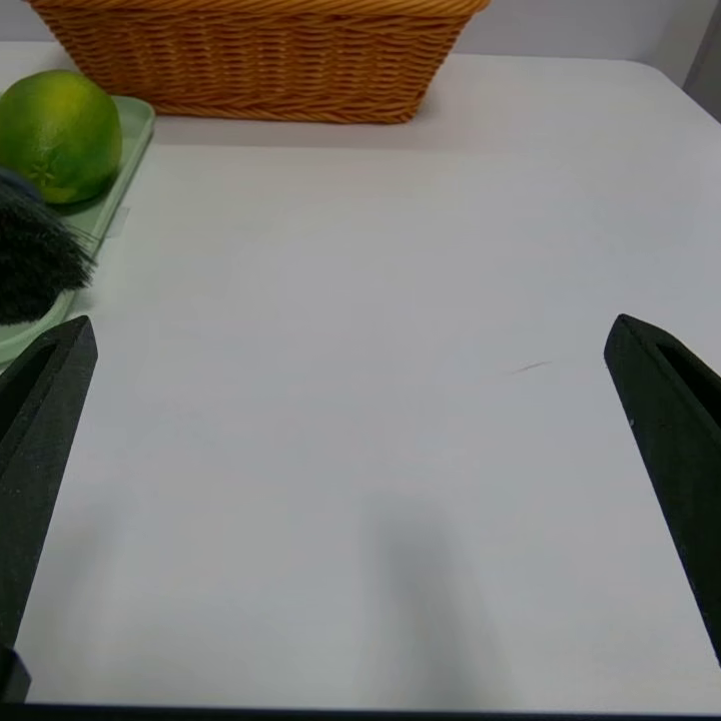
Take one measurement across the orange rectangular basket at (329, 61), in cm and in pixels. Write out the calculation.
Actual span ≈ 23.9 cm
Edges: (74, 61), (442, 61)
Span in pixels = 442 − 74 = 368 px
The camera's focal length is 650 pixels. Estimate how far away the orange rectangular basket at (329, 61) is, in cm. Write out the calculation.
Depth = focal length × actual span / span in pixels = 650 × 23.9 / 368 = 42.2 cm
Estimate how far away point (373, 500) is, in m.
0.214
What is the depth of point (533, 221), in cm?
34.2
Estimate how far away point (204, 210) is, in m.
0.343
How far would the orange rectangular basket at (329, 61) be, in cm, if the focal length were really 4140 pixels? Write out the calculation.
Depth = focal length × actual span / span in pixels = 4140 × 23.9 / 368 = 268.9 cm
